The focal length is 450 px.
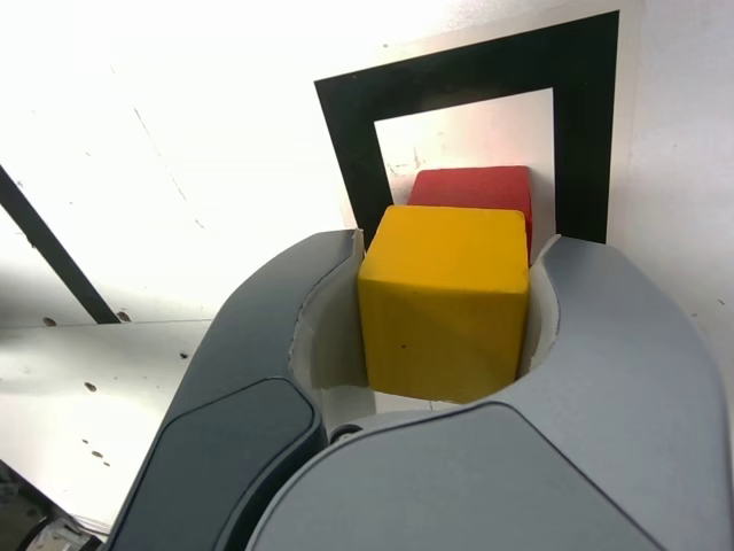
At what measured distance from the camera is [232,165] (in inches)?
7.45

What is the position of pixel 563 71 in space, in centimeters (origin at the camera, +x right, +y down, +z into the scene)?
(6.4, -6.5, 14.1)

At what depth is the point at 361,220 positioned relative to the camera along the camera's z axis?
0.19 meters

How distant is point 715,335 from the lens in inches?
7.34

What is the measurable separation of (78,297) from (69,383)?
0.361ft

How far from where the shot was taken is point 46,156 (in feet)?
0.68

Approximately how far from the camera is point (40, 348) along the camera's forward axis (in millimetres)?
315

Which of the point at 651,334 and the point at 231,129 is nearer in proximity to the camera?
the point at 651,334

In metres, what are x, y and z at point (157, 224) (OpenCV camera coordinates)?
(-0.101, -0.025, 0.219)

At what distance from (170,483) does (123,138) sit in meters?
0.18

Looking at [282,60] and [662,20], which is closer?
[662,20]

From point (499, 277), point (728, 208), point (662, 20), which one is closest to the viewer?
point (499, 277)

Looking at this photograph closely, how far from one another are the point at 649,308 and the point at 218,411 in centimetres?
7.4

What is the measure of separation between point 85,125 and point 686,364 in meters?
0.23

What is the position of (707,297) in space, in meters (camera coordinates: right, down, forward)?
(0.137, 0.009, 0.177)

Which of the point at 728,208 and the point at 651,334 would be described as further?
the point at 728,208

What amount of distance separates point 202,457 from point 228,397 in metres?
0.01

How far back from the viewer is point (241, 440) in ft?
0.22

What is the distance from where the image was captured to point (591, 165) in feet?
0.51

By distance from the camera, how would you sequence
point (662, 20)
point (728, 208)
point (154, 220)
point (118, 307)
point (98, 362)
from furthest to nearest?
point (98, 362), point (118, 307), point (154, 220), point (728, 208), point (662, 20)

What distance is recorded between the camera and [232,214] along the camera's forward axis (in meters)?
0.20

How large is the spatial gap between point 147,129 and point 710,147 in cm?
21.0

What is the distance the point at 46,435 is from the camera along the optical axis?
409 millimetres
